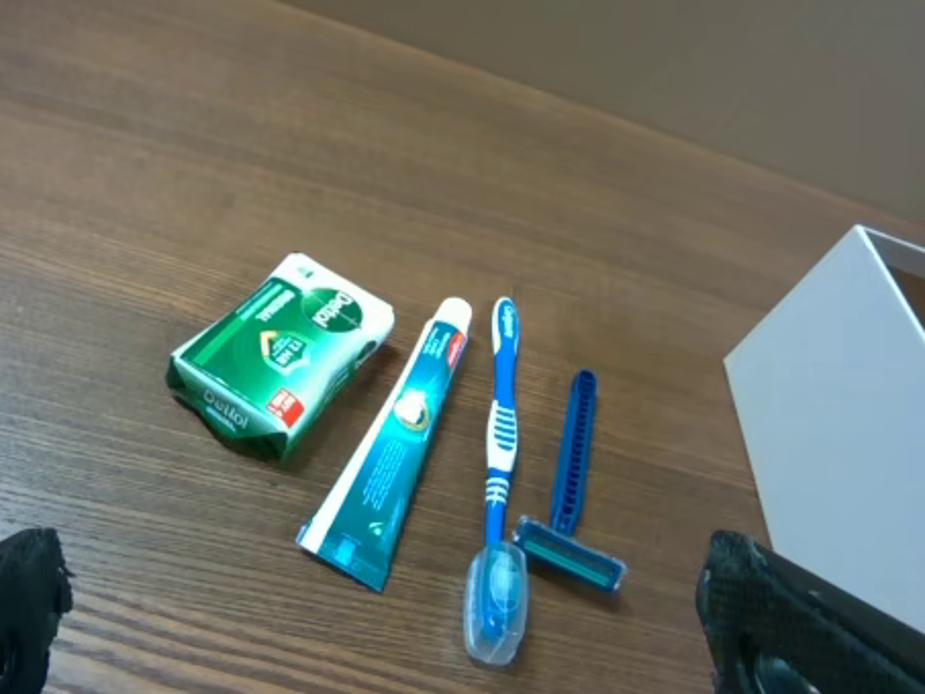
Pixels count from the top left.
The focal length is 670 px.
[request] To reach the toothpaste tube near (350, 533), which way would the blue toothbrush near (499, 568) need to slide across the image, right or left?
[reply] left
[request] Which way in the image should the gripper move, vertically, to back off from the blue toothbrush near (499, 568)? Reply with up or down.
[reply] up
